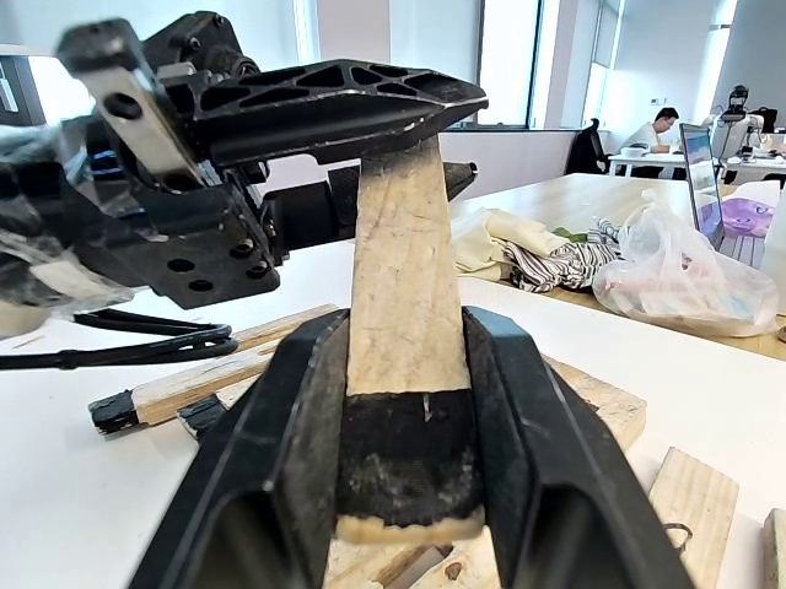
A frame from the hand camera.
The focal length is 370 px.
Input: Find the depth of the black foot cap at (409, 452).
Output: Approx. 78 mm
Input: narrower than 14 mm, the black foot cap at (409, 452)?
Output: No
